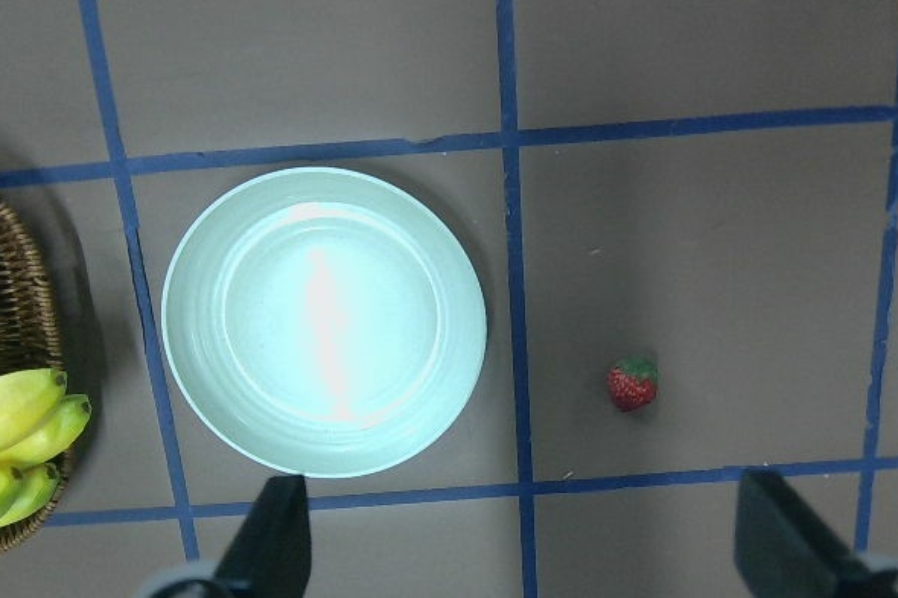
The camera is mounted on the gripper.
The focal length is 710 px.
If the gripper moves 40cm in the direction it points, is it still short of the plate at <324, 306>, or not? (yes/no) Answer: No.
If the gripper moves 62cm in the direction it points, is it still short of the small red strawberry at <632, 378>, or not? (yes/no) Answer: No.
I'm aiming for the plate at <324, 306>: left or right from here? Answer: Left.
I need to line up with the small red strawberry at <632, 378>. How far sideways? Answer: Right by 8.4cm.
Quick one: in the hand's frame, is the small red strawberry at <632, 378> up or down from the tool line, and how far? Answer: Down by 6.0cm.
